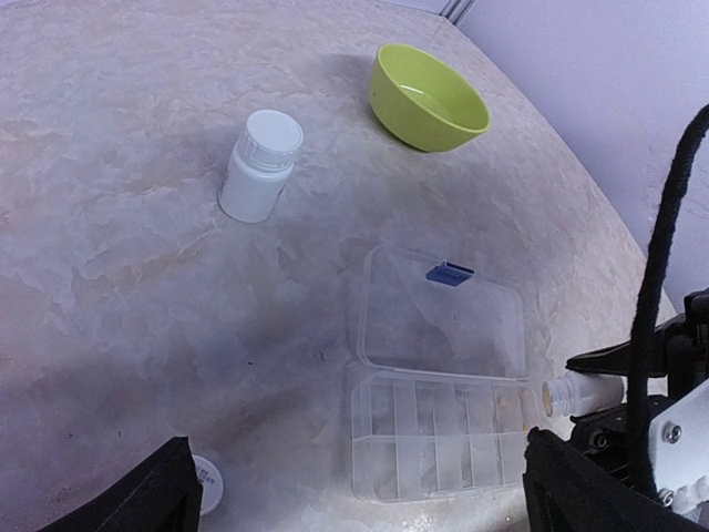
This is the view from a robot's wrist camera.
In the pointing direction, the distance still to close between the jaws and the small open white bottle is 7.7 cm.
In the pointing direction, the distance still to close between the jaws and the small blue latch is 15.7 cm.
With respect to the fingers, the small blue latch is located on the right.
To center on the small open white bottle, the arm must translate right.
